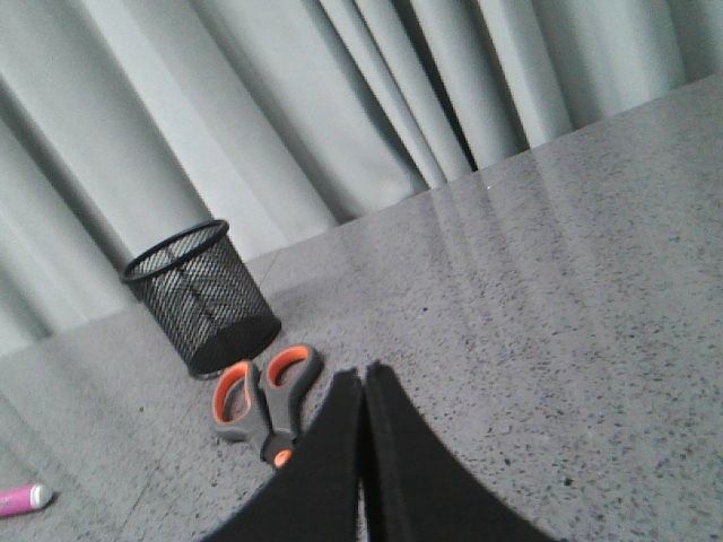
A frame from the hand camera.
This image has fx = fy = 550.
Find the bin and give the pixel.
(202,297)
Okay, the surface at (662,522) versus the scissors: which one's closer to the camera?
The surface at (662,522) is closer.
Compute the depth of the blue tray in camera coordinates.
I can't tell, because I don't see any blue tray.
